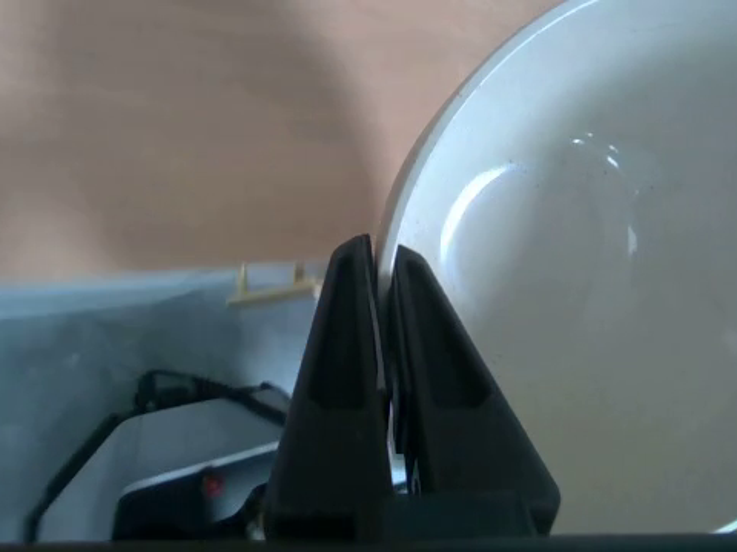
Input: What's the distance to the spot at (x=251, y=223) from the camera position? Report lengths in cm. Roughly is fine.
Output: The distance between the lens and the spot at (x=251, y=223) is 19 centimeters.
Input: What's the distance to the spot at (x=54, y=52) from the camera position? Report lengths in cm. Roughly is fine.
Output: The distance between the lens and the spot at (x=54, y=52) is 15 centimeters.
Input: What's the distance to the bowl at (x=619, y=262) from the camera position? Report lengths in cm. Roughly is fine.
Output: The distance between the lens and the bowl at (x=619, y=262) is 19 centimeters.
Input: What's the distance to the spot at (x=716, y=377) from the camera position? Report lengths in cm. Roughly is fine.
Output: The distance between the lens and the spot at (x=716, y=377) is 18 centimeters.
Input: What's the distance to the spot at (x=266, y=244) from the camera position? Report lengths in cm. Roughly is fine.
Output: The distance between the lens and the spot at (x=266, y=244) is 19 centimeters.
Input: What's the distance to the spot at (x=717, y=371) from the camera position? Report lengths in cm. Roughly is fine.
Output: The distance between the lens and the spot at (x=717, y=371) is 19 centimeters.
